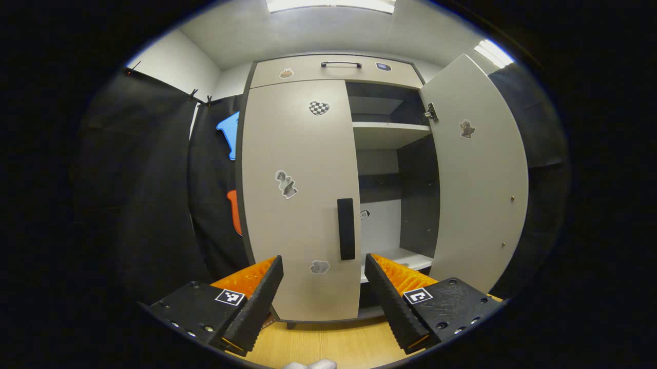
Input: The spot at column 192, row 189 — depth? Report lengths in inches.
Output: 28.1
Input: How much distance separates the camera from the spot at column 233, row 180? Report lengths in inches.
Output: 30.3
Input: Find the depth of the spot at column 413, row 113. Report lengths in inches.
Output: 16.2
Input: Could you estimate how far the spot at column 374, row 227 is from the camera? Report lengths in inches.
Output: 23.7
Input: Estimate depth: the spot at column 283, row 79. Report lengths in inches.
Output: 12.9
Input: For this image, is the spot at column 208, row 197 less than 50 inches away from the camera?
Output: Yep.
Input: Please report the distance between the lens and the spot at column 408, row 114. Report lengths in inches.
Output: 17.4
